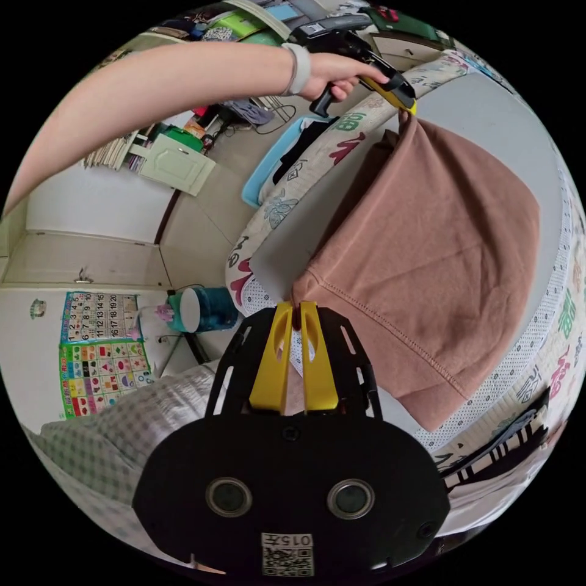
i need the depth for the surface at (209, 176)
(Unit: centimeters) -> About 122.0 cm.
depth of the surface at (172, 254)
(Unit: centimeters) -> About 149.4 cm.
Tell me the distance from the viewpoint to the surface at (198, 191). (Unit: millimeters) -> About 1261 mm.
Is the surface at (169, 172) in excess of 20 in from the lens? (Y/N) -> Y.
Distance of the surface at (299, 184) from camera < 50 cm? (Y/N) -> Y.
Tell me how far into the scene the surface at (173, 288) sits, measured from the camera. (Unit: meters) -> About 1.426 m.
